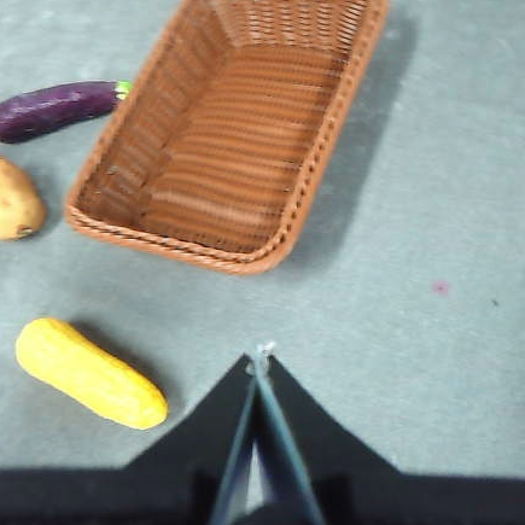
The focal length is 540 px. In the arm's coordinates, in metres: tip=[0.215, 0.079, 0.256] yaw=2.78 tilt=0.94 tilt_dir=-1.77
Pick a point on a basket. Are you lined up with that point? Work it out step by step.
Basket: pixel (232, 117)
Where the gripper would land if lowered vertically: (345, 507)
Gap right in the image ≈ -0.080 m
Gap up in the image ≈ 0.329 m
Image right, in the arm's axes = (cos(yaw), sin(yaw)) = (cos(2.78), sin(2.78)) = (-0.935, 0.354)
Image up, in the arm's axes = (-sin(yaw), cos(yaw)) = (-0.354, -0.935)
Move = gap right × image right + gap up × image up = -0.080 × (-0.935, 0.354) + 0.329 × (-0.354, -0.935) = (-0.042, -0.336) m
Goal = tip + move = (0.215, 0.079) + (-0.042, -0.336) = (0.173, -0.257) m
Distance to move = √((-0.042)² + (-0.336)²) = 0.339 m
Lined up (within 0.02 m)? 0.339 ≥ 0.02, so no
